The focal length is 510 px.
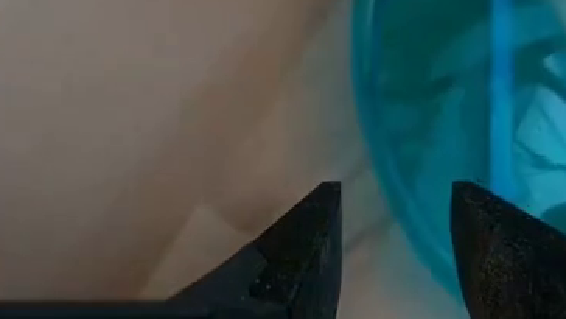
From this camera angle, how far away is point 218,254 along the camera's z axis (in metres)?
0.107

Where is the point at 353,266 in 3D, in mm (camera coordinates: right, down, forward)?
(18, 26, 125)

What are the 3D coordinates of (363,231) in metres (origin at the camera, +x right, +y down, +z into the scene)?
(0.021, 0.018, 0.128)

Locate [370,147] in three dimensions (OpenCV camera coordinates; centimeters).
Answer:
(2.4, -0.3, 13.3)

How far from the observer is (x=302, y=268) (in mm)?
69

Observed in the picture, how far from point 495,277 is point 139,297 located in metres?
0.063

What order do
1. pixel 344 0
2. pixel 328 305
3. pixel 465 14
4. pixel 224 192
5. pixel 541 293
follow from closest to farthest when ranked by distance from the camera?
pixel 541 293 → pixel 328 305 → pixel 224 192 → pixel 344 0 → pixel 465 14

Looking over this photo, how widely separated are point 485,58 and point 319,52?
7.3 centimetres

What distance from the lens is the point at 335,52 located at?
132 mm

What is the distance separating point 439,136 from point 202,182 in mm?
77

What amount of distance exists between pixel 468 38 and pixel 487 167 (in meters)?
0.045

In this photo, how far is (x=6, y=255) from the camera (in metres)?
0.089

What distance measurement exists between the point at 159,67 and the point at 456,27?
0.342 ft

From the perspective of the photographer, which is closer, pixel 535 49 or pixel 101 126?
pixel 101 126

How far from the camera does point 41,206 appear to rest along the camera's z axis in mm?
92

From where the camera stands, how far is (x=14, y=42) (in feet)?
0.306

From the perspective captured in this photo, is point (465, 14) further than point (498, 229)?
Yes

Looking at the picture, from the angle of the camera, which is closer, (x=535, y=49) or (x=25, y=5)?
(x=25, y=5)

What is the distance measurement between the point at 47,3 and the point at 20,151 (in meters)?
0.028

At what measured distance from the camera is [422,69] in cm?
15.1

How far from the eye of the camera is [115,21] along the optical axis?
0.103 m

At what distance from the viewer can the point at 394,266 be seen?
0.434 ft

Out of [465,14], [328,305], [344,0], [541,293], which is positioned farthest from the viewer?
[465,14]
